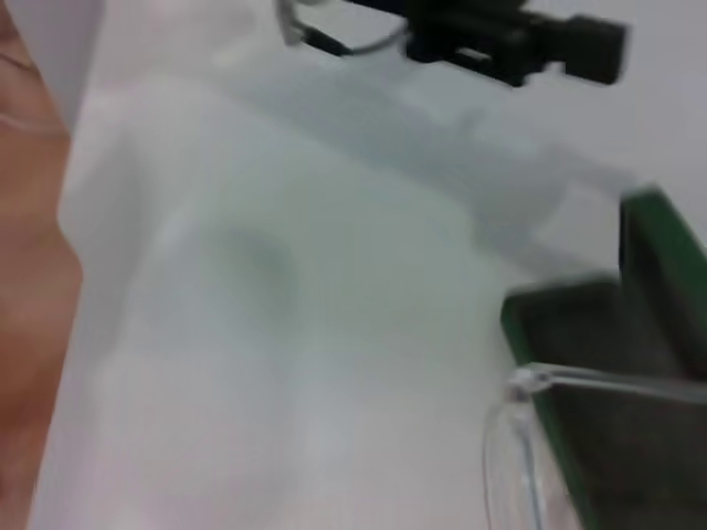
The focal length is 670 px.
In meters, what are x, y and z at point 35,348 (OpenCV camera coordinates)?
(-0.494, 0.123, 1.027)

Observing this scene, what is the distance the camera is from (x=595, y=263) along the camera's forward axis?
0.38 meters

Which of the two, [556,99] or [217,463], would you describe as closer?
[217,463]

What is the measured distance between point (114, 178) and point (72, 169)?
29mm

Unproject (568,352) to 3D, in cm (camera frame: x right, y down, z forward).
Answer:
(10.2, 4.2, 33.1)

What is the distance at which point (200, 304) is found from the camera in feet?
1.22

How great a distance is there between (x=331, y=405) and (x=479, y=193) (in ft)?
0.55

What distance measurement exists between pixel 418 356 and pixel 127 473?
0.15 meters

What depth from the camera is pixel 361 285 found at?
376 millimetres

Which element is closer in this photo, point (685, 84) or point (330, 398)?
point (330, 398)

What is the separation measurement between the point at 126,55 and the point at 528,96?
29.4cm

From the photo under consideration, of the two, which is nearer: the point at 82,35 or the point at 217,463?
the point at 217,463

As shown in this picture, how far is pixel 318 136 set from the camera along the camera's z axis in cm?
45.1

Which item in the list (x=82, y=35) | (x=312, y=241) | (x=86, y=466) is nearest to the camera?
(x=86, y=466)

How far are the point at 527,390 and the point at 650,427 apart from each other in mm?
56

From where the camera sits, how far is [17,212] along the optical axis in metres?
1.23

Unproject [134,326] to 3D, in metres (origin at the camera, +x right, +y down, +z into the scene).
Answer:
(-0.122, 0.032, 0.362)

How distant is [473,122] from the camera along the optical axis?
0.46m

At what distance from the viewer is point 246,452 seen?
318 mm

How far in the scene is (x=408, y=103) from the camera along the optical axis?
468 mm

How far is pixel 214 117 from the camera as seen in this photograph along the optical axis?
18.19 inches

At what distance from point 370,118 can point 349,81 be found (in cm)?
4.3

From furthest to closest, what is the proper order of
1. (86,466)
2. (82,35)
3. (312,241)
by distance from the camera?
1. (82,35)
2. (312,241)
3. (86,466)
